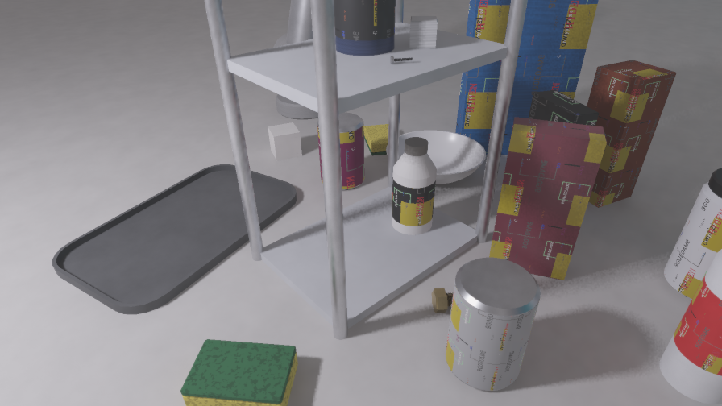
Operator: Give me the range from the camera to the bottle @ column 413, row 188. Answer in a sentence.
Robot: The bottle @ column 413, row 188 lies at roughly 58.4 cm from the camera.
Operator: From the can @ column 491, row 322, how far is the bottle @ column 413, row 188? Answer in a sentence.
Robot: The can @ column 491, row 322 and the bottle @ column 413, row 188 sit about 23.7 cm from each other.
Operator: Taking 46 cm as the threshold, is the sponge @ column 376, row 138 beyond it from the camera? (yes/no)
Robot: Yes
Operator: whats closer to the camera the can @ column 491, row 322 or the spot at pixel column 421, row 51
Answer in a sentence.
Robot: Of the can @ column 491, row 322 and the spot at pixel column 421, row 51, the shallower in depth is the can @ column 491, row 322.
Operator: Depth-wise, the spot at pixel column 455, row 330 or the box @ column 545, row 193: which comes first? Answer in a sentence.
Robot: Of the spot at pixel column 455, row 330 and the box @ column 545, row 193, the lower depth value goes to the spot at pixel column 455, row 330.
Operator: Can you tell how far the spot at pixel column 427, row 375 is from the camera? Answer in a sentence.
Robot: Measured from the camera, the spot at pixel column 427, row 375 is 45.1 cm away.
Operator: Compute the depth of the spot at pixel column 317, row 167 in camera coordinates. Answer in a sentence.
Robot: In camera coordinates, the spot at pixel column 317, row 167 has a depth of 81.5 cm.
